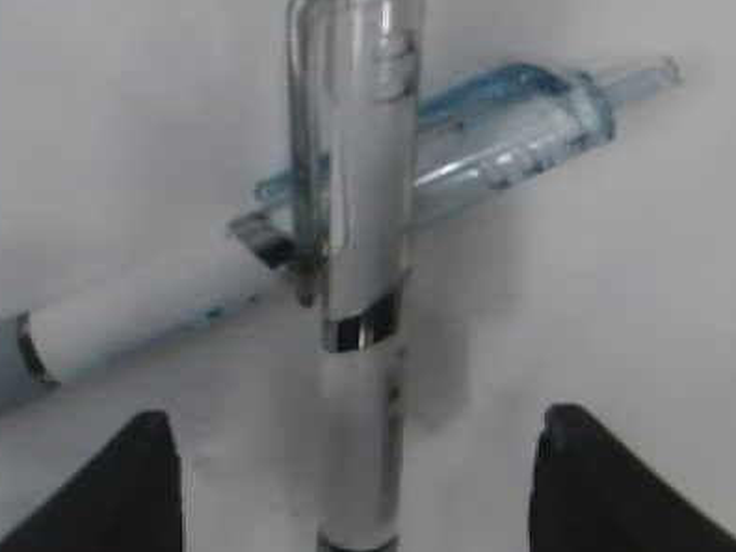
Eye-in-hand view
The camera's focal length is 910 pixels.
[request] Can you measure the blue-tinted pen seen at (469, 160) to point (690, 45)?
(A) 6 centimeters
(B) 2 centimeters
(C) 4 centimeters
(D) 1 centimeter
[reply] C
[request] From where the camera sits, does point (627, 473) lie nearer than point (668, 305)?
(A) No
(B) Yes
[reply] B
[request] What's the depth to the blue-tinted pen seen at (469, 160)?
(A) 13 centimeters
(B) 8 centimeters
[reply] A
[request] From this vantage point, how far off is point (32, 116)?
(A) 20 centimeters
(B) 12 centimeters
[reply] B
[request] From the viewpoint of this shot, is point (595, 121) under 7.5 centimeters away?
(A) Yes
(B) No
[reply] B
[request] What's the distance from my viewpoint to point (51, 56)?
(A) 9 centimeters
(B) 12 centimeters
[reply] B
